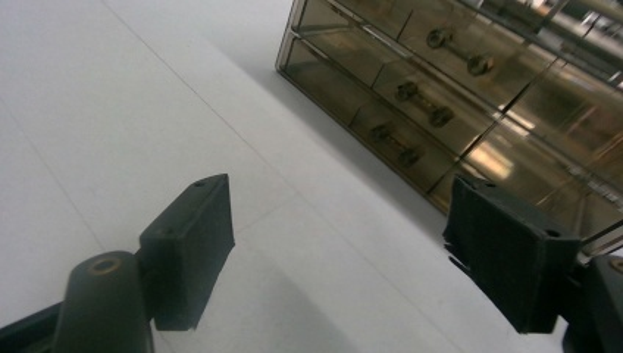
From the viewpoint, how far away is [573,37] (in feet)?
0.448

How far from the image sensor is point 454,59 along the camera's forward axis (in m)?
0.166

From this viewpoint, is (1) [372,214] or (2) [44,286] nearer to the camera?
(2) [44,286]

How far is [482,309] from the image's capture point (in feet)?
0.549

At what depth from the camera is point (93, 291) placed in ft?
0.177

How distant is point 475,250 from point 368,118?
14.5cm

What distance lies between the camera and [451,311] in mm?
161

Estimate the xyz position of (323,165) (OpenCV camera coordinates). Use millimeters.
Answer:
(8, -7, 202)

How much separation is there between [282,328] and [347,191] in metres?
0.089

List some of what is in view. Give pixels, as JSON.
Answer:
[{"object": "smoky transparent plastic drawer chest", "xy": [454, 94]}]

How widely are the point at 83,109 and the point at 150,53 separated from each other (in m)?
0.072

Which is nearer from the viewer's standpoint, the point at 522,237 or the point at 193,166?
the point at 522,237

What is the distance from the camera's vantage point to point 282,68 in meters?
0.252

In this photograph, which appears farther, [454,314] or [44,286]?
[454,314]

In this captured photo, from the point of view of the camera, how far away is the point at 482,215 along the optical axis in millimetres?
83

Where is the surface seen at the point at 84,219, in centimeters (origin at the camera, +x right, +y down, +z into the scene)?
(-9.5, 1.9, 13.4)

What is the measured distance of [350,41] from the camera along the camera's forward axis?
0.206 metres

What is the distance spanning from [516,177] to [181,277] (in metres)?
0.175
